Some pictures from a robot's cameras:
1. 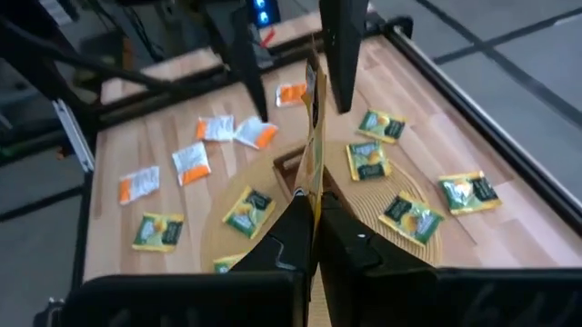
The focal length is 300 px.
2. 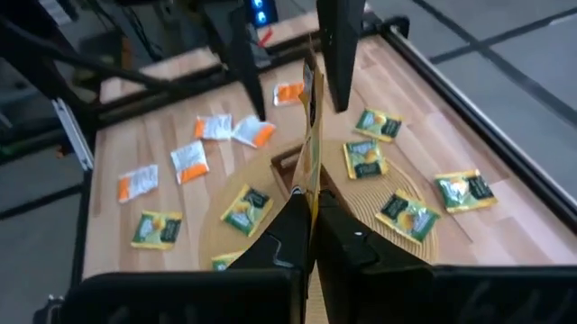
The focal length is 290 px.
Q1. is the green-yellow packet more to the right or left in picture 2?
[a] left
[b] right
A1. b

